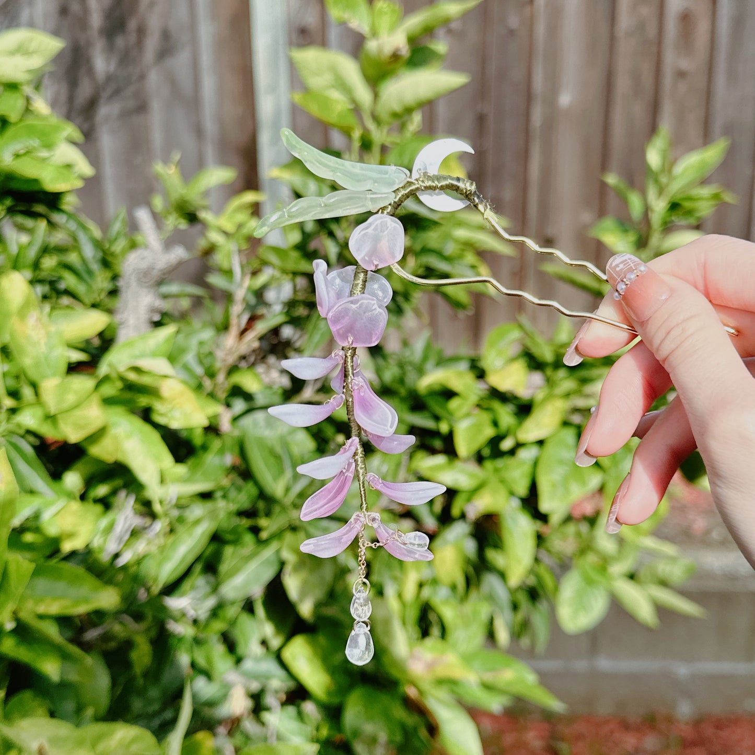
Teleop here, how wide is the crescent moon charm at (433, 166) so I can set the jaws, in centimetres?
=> 1.8 cm.
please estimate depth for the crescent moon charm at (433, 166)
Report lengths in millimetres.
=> 265 mm.
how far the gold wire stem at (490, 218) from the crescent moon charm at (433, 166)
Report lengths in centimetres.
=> 2.2 cm.
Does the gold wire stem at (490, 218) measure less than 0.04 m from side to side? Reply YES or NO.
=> YES.
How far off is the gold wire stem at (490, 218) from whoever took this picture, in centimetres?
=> 27.1 cm.
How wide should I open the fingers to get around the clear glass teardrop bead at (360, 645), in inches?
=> 0.3 in.
